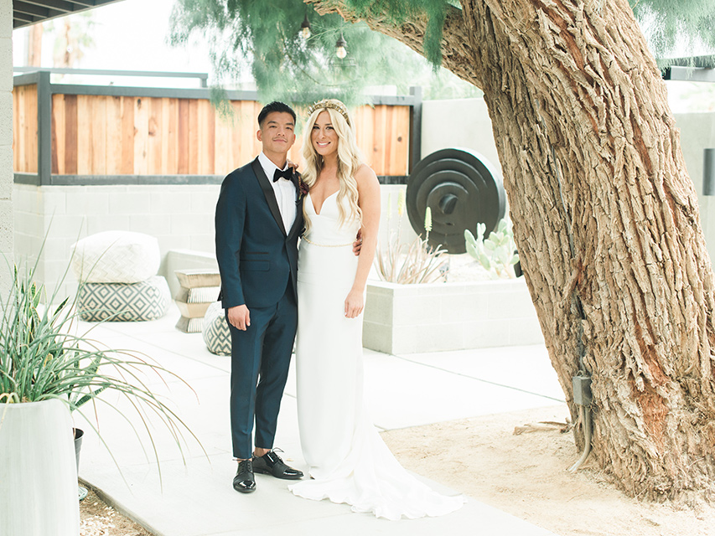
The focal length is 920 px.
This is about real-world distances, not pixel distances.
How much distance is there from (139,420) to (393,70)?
3.72 m

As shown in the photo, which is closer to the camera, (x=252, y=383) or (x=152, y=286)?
(x=252, y=383)

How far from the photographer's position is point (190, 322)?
8000 mm

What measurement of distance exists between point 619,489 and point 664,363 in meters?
0.59

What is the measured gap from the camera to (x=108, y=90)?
377 inches

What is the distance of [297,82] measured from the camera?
690cm

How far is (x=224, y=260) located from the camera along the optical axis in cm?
383

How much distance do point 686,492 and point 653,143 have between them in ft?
4.91

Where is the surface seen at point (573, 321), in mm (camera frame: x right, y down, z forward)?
(1003, 247, 4268)

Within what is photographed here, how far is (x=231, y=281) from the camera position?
3.83 meters

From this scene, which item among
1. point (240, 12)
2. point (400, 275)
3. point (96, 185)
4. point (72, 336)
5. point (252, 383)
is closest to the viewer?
point (72, 336)

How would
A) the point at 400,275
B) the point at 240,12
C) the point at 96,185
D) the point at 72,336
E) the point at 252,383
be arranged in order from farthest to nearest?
1. the point at 96,185
2. the point at 400,275
3. the point at 240,12
4. the point at 252,383
5. the point at 72,336

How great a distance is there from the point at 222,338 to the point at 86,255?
204 cm

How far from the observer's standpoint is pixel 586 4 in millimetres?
3876

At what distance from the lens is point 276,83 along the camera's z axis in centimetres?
680

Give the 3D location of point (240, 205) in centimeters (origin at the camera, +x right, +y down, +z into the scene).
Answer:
(-50, -26, 388)

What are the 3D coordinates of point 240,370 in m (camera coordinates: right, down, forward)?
(-0.51, 0.44, 3.94)

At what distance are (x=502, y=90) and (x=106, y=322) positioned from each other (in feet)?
17.3

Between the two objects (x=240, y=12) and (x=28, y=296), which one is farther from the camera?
(x=240, y=12)

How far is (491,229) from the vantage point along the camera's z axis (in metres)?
9.65

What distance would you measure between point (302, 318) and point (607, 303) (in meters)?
1.35

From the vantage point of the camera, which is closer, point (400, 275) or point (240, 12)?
point (240, 12)

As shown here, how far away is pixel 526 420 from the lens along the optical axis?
5.29m
